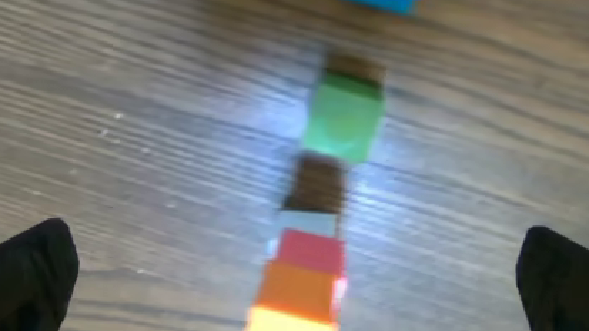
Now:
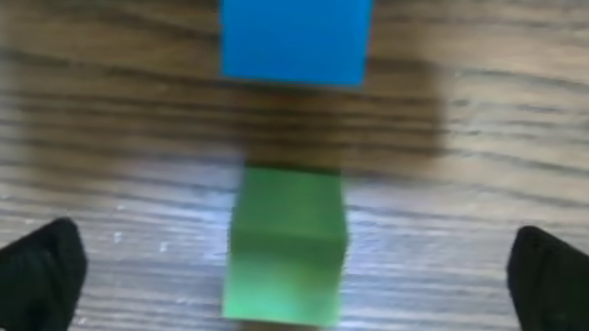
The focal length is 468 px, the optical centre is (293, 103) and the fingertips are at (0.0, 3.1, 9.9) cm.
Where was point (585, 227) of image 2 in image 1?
[529, 156]
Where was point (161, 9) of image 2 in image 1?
out of view
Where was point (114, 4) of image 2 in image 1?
out of view
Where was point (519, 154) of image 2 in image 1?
[492, 96]
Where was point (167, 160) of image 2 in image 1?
[278, 59]
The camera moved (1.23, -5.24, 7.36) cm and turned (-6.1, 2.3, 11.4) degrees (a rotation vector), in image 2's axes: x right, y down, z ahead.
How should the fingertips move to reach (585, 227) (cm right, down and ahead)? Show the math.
In image 1: (529, 156)
Lens distortion: small
Corrected for the turn = (529, 156) rotated by (6.1, -2.3, -11.4) degrees = (507, 61)
Disparity in y = 61 − 227 = -166 px
Pixels from centre = 61 − 103 = -42 px
Depth = (focal length × move down − pixels from centre × move ahead) ÷ disparity = (468 × (-5.24) − (-42) × 7.36) ÷ (-166) = (-2452.32 − (-309.12)) ÷ (-166) = -2143.2 ÷ (-166) = 12.9 cm
Right of the camera = (x − centre x) × depth ÷ focal length = (585 − 293) × 12.9 ÷ 468 = 8.0 cm
Down from the camera = (y − centre y) × depth ÷ focal length = (227 − 103) × 12.9 ÷ 468 = 3.4 cm
From the fingertips = (right, down, depth) − fingertips = (8.0, 3.4, 12.9) − (0.0, 3.1, 9.9) = (8.0, 0.3, 3.0) cm
Between the fingers? no
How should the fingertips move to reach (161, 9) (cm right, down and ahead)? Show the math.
In image 1: out of view, so can't triangulate
Estimated depth ≈ 10.8 cm
Right of the camera = (x − centre x) × depth ÷ focal length = (161 − 293) × 10.8 ÷ 468 = -3.0 cm
Down from the camera = (y − centre y) × depth ÷ focal length = (9 − 103) × 10.8 ÷ 468 = -2.2 cm
From the fingertips = (right, down, depth) − fingertips = (-3.0, -2.2, 10.8) − (0.0, 3.1, 9.9) = (-3.0, -5.3, 0.9) cm
Between the fingers? no
